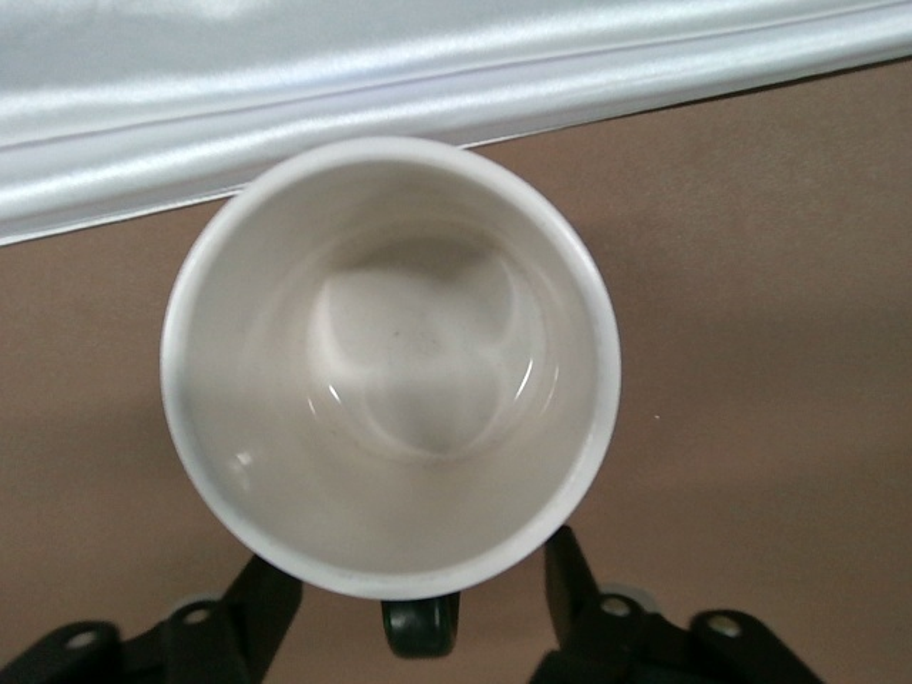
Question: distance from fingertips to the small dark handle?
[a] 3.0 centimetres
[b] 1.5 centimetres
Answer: a

